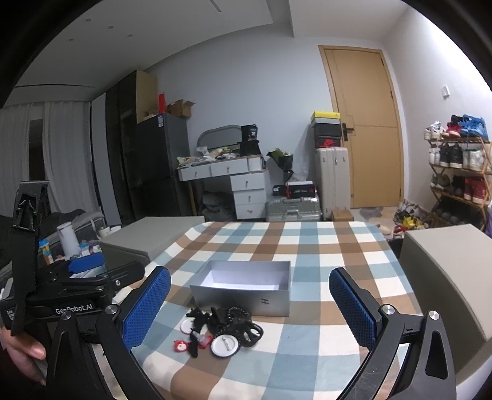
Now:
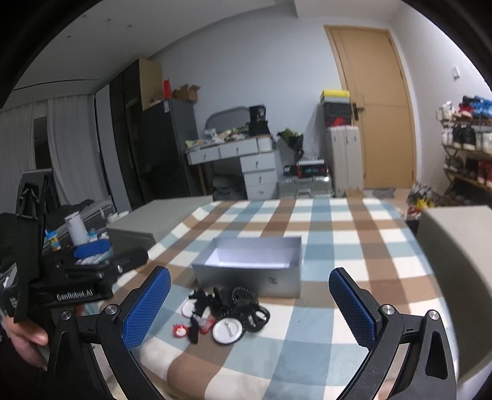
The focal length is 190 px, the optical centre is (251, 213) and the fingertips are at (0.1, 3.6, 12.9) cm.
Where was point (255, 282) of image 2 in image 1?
[248, 302]
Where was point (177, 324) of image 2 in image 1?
[178, 340]
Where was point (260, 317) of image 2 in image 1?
[254, 334]
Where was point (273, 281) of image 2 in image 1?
[264, 302]
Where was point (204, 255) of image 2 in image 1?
[200, 276]
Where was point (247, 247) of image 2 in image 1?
[240, 270]
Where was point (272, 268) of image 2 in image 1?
[263, 289]
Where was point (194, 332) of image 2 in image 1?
[193, 347]
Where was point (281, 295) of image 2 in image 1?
[272, 314]
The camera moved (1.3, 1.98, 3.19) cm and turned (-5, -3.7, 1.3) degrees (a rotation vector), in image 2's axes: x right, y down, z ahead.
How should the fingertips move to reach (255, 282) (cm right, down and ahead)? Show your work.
Match in image 1: (248, 302)
Lens distortion: small
With the camera's turn undone = (248, 302) rotated by (5, 3.7, -1.3) degrees = (262, 283)
Parallax in x = 262 − 255 = 7 px, too small to triangulate
Depth by eye ≈ 28.7 cm
Right of the camera ≈ 0.6 cm
Down from the camera ≈ 11.0 cm
Offset = (right, down, depth) − fingertips = (0.6, 11.0, 28.7) − (0.1, 3.6, 12.9) = (0.5, 7.4, 15.8) cm
Between the fingers? no
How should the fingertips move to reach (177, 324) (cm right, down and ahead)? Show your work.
Match in image 1: (178, 340)
Lens distortion: too large to triangulate
Depth by eye ≈ 23.4 cm
Right of the camera ≈ -11.0 cm
Down from the camera ≈ 16.7 cm
Offset = (right, down, depth) − fingertips = (-11.0, 16.7, 23.4) − (0.1, 3.6, 12.9) = (-11.1, 13.1, 10.5) cm
Between the fingers? no
